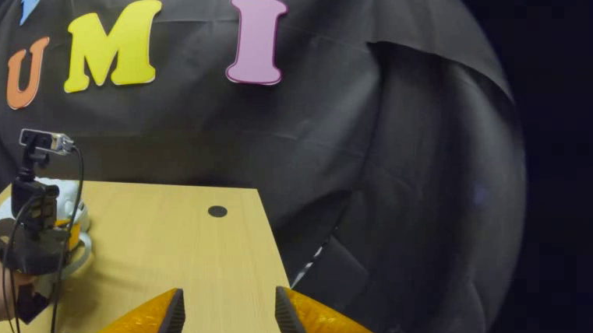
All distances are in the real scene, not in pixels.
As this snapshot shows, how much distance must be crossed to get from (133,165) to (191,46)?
470mm

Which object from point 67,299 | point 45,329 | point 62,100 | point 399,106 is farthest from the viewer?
point 399,106

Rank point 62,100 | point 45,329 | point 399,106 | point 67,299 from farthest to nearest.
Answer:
point 399,106
point 62,100
point 67,299
point 45,329

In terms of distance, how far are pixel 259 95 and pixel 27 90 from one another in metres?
0.77

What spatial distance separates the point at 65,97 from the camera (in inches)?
20.99

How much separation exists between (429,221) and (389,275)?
261 mm

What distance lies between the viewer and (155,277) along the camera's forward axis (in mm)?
410

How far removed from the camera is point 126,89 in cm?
61.4

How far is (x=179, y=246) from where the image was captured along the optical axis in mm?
522

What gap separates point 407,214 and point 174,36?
930 mm

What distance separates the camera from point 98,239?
1.486 feet

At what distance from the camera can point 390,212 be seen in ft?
2.74

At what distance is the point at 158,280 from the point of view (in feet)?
1.33

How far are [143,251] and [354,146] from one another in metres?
0.78

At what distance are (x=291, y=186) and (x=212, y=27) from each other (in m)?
0.65

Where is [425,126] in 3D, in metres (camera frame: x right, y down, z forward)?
(0.415, -0.157, 0.730)

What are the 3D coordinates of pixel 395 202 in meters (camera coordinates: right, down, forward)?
(0.344, 0.121, 0.826)

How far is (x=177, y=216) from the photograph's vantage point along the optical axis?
63.1 cm

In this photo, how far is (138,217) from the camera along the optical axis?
22.81 inches

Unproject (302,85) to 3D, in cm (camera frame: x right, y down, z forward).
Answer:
(3.3, -28.9, 78.2)

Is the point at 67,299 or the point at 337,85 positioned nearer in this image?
the point at 67,299

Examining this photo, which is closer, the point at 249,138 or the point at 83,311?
the point at 83,311

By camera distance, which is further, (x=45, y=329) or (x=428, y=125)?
(x=428, y=125)
